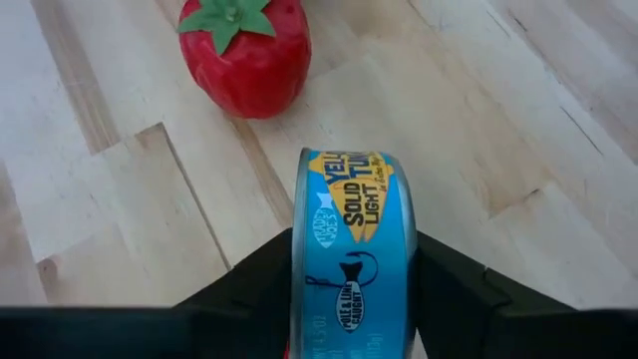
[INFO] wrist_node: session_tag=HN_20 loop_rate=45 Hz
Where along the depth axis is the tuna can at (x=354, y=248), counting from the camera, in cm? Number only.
8.5
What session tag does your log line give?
The session tag is HN_20.
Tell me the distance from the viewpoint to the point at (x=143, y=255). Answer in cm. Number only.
16.6
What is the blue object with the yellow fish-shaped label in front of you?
A can of tuna
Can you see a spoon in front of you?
No
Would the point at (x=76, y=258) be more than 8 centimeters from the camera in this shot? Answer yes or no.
yes
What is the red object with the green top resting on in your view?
A wooden surface
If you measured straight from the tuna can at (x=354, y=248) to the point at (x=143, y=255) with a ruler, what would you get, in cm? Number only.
13.1
